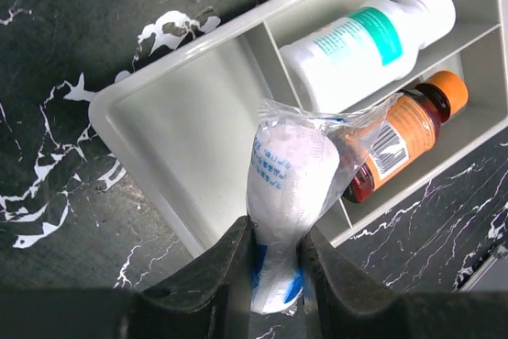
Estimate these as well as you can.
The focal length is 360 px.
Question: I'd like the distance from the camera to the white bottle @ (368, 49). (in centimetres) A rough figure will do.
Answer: 18

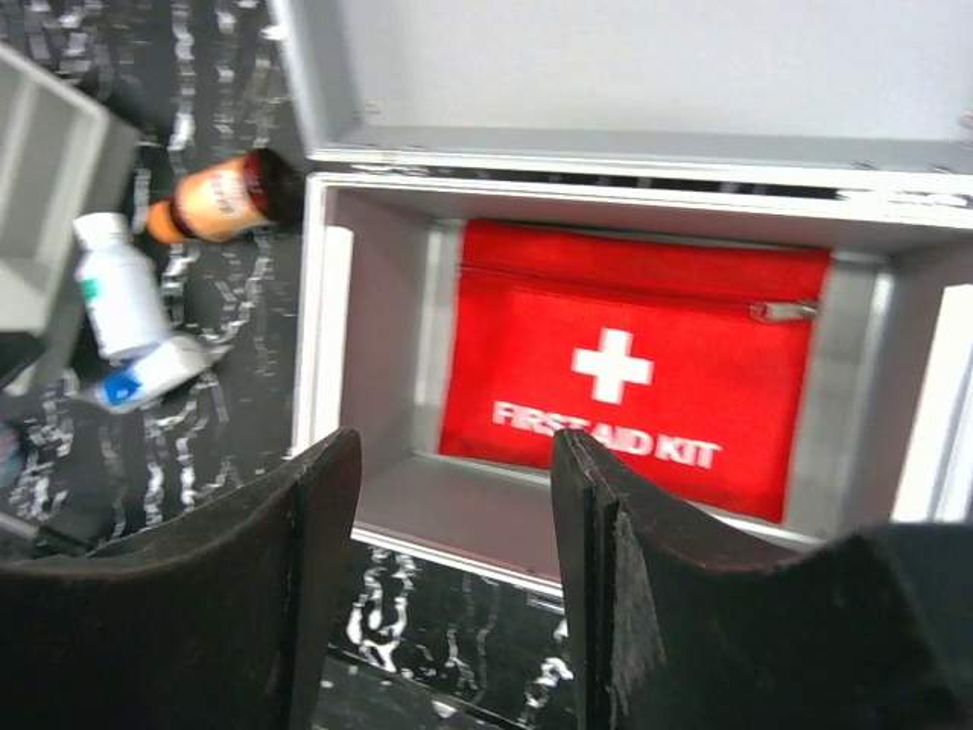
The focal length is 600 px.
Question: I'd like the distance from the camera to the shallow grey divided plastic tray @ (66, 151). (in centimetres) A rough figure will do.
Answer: 46

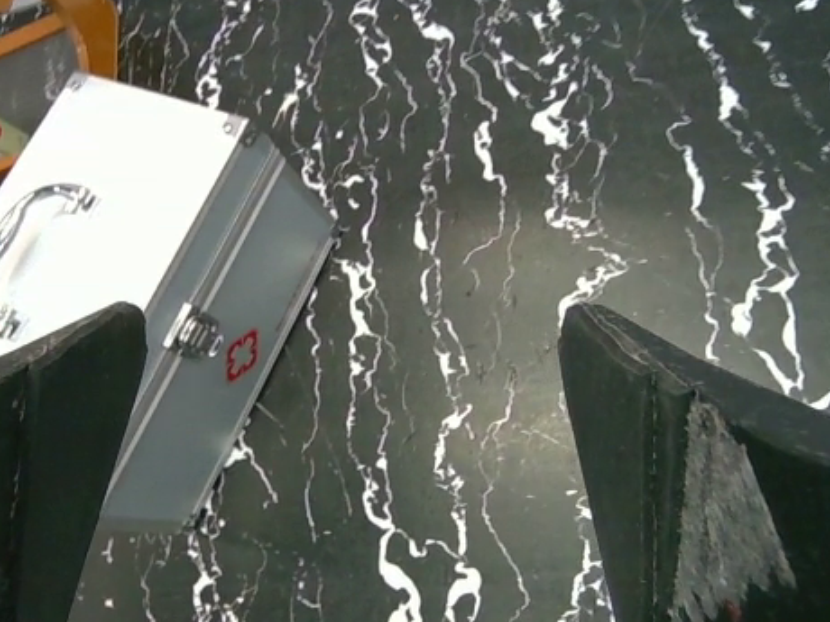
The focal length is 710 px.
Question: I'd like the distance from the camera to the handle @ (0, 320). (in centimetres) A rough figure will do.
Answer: 41

